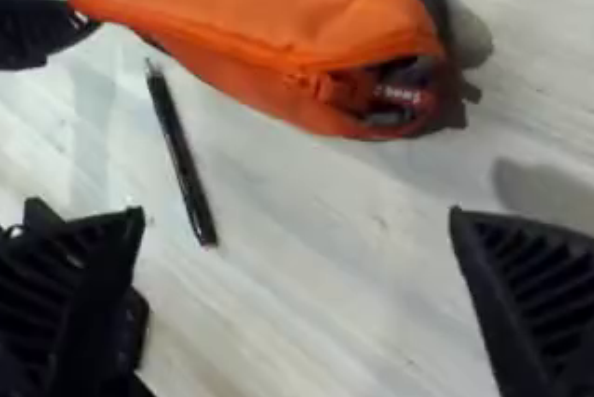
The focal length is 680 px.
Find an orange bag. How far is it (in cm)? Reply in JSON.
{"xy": [306, 32], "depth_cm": 28.7}
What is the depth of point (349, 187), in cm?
38.3
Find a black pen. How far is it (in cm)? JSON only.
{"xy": [157, 84], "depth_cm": 48.9}
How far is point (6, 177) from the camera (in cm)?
70.1
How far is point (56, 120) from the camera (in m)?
0.614
